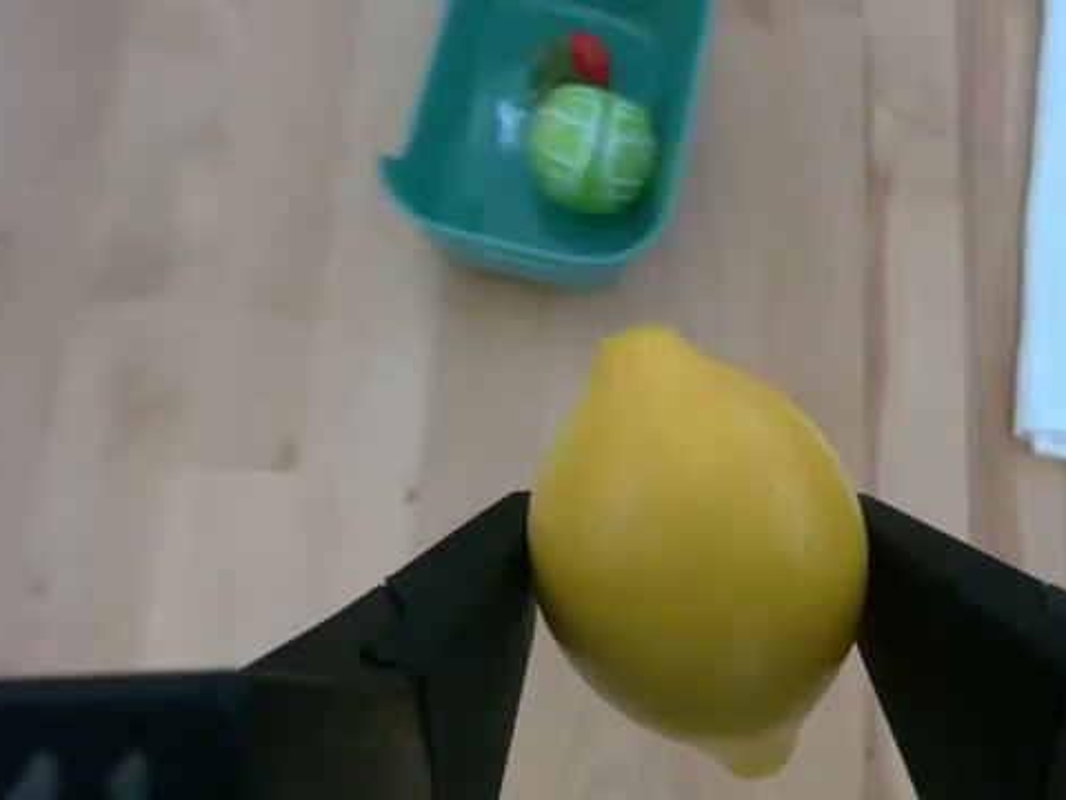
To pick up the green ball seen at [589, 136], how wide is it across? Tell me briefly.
Side to side, the width of the green ball seen at [589, 136] is about 5.1 cm.
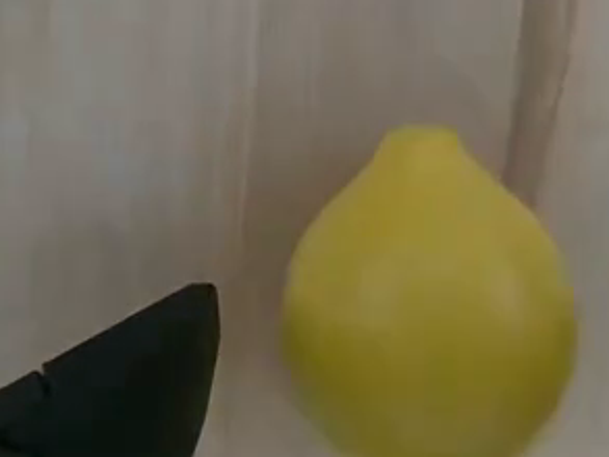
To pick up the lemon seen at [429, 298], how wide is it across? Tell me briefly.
Side to side, the width of the lemon seen at [429, 298] is about 4.1 cm.
